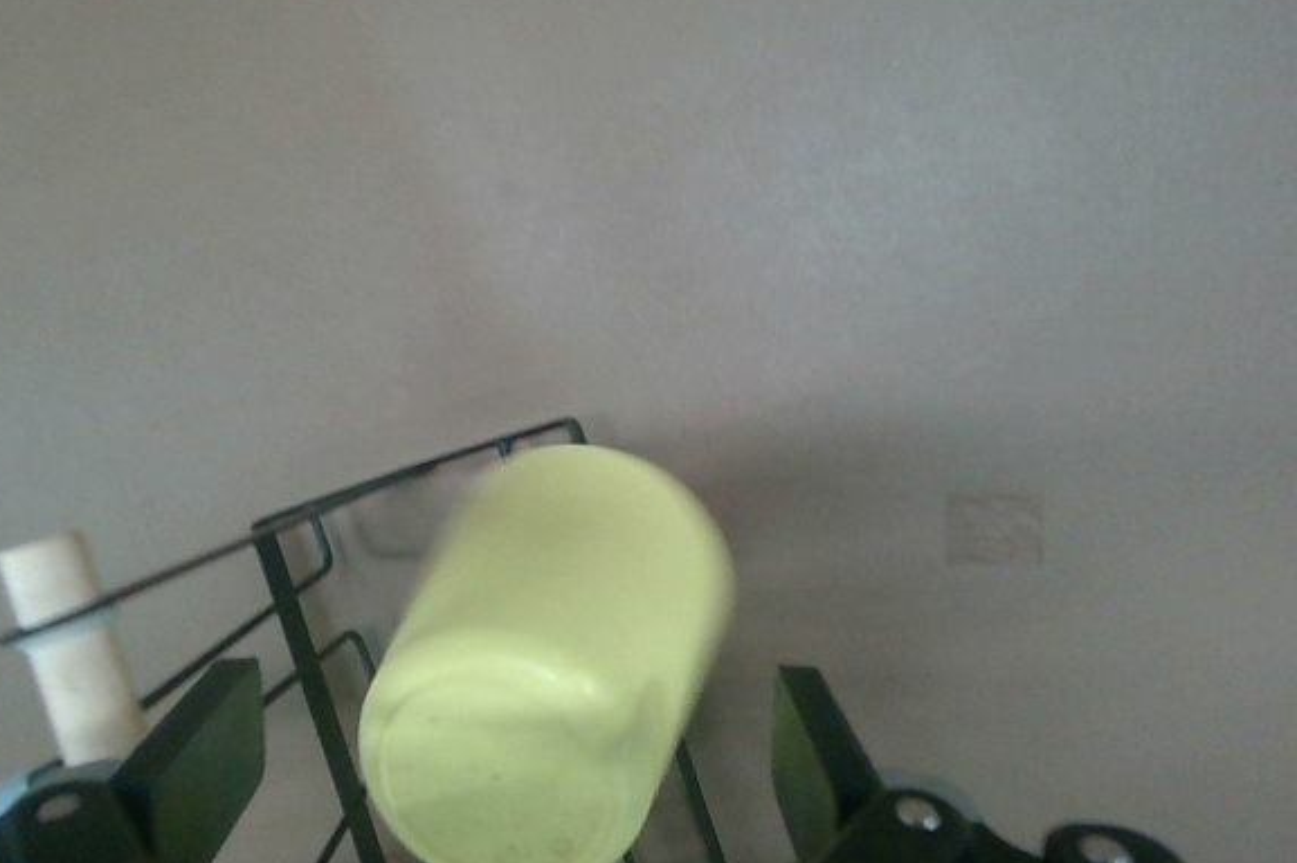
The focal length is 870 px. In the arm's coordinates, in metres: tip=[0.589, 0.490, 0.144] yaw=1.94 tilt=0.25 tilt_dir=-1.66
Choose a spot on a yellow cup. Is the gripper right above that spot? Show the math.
Yellow cup: pixel (529, 700)
Going straight down, the gripper lands at: (526, 684)
Gap right in the picture ~ 0.005 m
Gap up in the picture ~ 0.004 m
Picture right, in the arm's axes = (cos(yaw), sin(yaw)) = (cos(1.94), sin(1.94)) = (-0.361, 0.933)
Picture up, in the arm's axes = (-sin(yaw), cos(yaw)) = (-0.933, -0.361)
Move = gap right * picture right + gap up * picture up = 0.005 * (-0.361, 0.933) + 0.004 * (-0.933, -0.361) = (-0.006, 0.003) m
Goal = tip + move = (0.589, 0.490) + (-0.006, 0.003) = (0.583, 0.493) m
Distance to move = sqrt((-0.006)**2 + 0.003**2) = 0.007 m
Lined up (within 0.02 m)? 0.007 < 0.02, so yes
